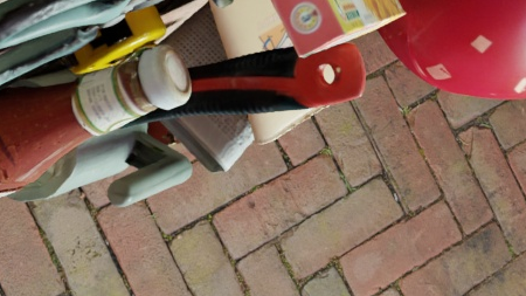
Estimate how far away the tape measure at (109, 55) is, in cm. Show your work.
Edges: (69, 69), (164, 23)
Physical span ≈ 6.4 cm
Apparent span = sqrt((164 - 69)^2 + (69 - 23)^2) = 106 px
Focal length ≈ 1070 px
Depth = focal length * physical span / apparent span = 1070 * 6.4 / 106 = 64.6 cm
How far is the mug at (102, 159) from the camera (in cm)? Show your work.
Edges: (21, 201), (175, 149)
Physical span ≈ 10.8 cm
Apparent span = sqrt((175 - 21)^2 + (201 - 149)^2) = 163 px
Depth = focal length * physical span / apparent span = 1070 * 10.8 / 163 = 70.9 cm
